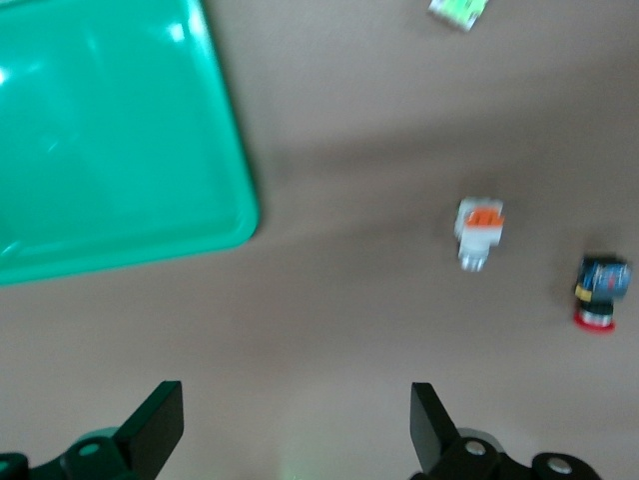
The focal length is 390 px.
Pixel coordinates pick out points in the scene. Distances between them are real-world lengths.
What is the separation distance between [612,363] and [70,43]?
65.9 cm

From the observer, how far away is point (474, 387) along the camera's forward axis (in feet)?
1.569

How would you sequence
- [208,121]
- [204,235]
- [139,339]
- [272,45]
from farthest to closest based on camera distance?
[139,339] > [204,235] > [208,121] > [272,45]

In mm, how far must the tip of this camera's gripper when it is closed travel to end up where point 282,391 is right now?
359

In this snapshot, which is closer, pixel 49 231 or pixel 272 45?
pixel 272 45

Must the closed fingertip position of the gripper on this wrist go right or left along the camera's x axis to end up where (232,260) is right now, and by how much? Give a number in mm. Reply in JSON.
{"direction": "left", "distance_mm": 88}

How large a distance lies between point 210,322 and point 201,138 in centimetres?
21.5

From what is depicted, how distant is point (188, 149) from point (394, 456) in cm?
47.9

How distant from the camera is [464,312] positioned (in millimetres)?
435

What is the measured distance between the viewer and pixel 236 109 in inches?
14.06

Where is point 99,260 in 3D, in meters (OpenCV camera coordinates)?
(-0.238, 0.017, 0.409)

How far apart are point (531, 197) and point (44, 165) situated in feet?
1.598

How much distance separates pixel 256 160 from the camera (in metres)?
0.376

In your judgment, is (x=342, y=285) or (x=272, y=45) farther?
(x=342, y=285)

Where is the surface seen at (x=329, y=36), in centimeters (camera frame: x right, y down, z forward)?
(0.6, -17.8, 32.9)

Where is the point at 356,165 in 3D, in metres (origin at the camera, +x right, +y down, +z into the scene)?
(0.033, -0.076, 0.374)

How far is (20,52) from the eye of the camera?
0.344 metres

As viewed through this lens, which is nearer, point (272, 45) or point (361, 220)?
point (272, 45)

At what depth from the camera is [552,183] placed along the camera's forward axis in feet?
1.218

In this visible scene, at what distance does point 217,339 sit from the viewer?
469 millimetres

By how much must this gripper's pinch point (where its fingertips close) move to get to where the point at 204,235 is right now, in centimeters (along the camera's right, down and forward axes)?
(-10.9, -7.1, 22.4)

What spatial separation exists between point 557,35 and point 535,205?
0.149m

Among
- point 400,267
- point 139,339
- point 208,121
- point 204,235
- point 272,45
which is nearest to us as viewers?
point 272,45

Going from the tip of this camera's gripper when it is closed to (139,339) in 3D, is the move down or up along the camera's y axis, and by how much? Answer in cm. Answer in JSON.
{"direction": "down", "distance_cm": 5.5}

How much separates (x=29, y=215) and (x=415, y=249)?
1.357 ft

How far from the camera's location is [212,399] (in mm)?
510

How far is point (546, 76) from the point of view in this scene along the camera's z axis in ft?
1.095
